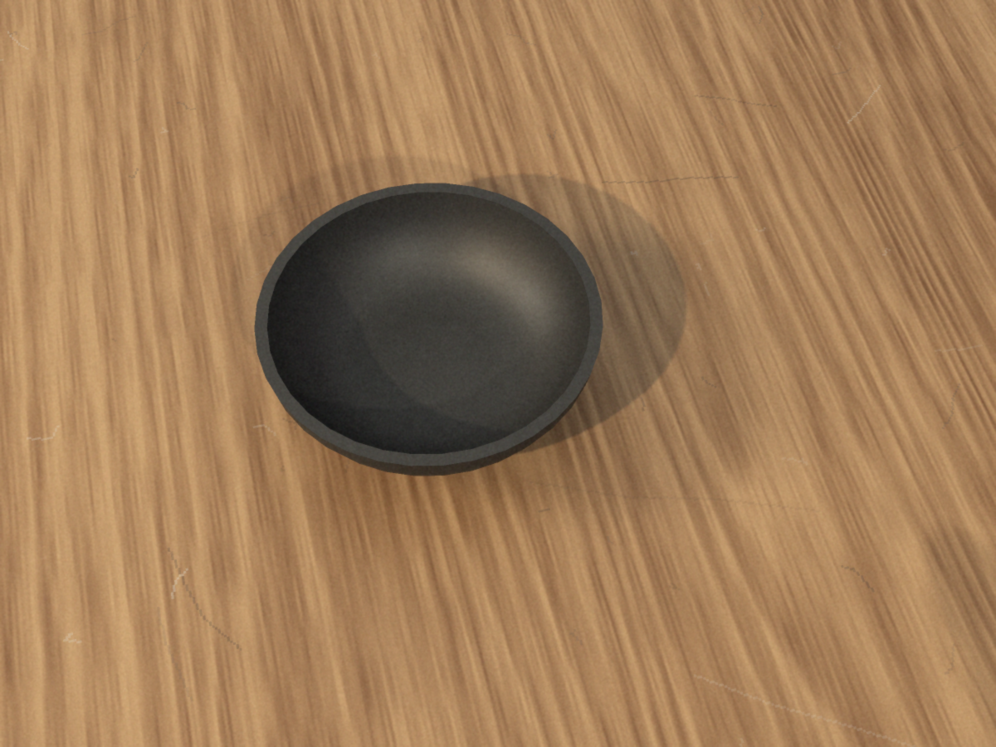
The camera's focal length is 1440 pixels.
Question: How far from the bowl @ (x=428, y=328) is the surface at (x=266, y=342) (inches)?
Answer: 1.8

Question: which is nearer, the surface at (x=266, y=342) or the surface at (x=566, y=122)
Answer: surface at (x=266, y=342)

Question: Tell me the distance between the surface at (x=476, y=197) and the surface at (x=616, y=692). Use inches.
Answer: 5.0

